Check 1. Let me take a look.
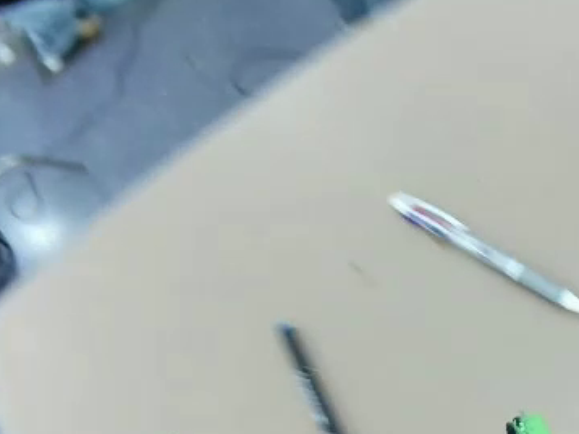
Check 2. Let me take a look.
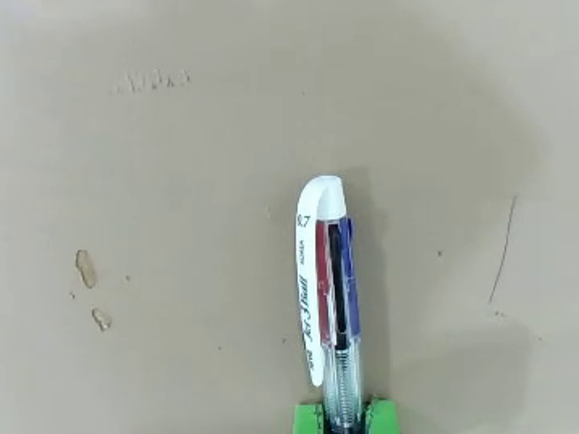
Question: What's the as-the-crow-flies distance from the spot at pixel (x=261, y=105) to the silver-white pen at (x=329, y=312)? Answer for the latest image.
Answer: Just about 0.049 metres.

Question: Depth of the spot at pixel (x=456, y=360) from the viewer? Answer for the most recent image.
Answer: Looks like 0.146 metres.

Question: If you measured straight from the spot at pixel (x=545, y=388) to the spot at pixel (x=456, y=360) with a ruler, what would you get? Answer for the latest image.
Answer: Around 0.030 metres.

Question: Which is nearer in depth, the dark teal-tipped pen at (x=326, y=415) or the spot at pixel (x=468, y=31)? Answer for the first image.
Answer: The dark teal-tipped pen at (x=326, y=415) is nearer the lens.

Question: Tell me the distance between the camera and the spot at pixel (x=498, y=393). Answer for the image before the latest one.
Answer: About 0.329 metres from the camera.

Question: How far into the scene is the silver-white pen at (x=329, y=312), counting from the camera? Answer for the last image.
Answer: The camera is 0.131 metres from the silver-white pen at (x=329, y=312).

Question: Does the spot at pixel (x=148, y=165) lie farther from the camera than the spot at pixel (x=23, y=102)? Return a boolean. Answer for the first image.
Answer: false

